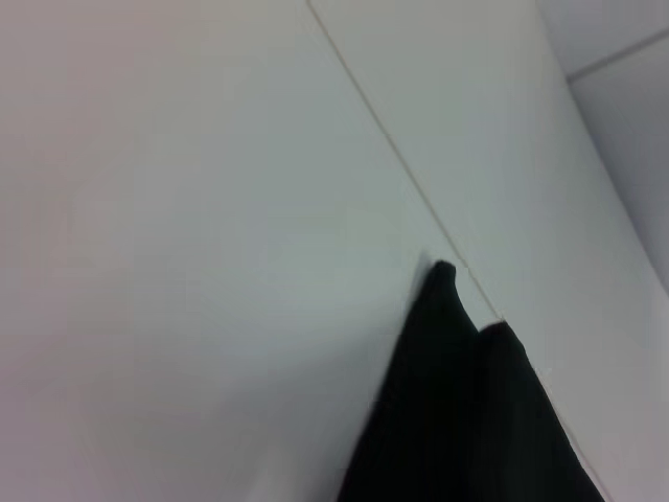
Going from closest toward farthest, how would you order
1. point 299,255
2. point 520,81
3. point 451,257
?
point 299,255 → point 451,257 → point 520,81

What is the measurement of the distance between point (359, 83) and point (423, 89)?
88mm

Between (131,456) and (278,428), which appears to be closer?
(131,456)

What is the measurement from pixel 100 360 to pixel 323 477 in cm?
9.0

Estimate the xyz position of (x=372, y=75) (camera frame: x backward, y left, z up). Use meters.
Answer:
(-0.346, -0.024, 0.097)

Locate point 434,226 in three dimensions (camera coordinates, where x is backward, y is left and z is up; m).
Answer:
(-0.352, -0.059, 0.016)

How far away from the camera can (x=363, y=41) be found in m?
0.349

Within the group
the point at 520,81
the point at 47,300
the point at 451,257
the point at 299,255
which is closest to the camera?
the point at 47,300

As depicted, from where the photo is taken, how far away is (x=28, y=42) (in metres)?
0.169

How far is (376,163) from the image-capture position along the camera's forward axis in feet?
1.046

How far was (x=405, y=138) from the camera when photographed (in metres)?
0.355

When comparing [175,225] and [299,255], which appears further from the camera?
[299,255]

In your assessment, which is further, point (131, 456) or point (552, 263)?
point (552, 263)

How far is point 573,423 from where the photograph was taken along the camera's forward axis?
43.1 centimetres

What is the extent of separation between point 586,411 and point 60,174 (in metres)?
0.416

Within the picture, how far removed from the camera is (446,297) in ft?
1.058

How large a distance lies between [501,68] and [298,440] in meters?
0.471

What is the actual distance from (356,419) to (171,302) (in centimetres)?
9.2

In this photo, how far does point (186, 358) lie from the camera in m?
0.179

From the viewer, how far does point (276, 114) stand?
25.7 cm

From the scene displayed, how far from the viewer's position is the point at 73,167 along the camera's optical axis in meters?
0.169

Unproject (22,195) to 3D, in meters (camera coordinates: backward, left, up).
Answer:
(-0.154, 0.073, 0.014)

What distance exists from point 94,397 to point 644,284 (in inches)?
32.83
